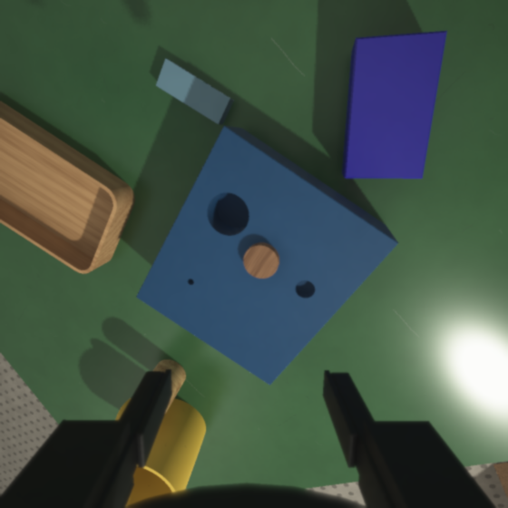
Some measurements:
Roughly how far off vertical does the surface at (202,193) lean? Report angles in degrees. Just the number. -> 90
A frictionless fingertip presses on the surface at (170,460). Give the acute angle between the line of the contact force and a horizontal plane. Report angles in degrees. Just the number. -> 1
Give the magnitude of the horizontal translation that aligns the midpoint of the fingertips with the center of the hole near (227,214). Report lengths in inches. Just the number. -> 2
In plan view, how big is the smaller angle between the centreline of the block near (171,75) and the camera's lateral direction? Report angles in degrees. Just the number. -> 30
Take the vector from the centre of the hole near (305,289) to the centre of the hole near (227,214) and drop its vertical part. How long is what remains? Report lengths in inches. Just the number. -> 3
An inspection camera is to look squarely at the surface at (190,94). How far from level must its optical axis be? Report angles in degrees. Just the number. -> 90
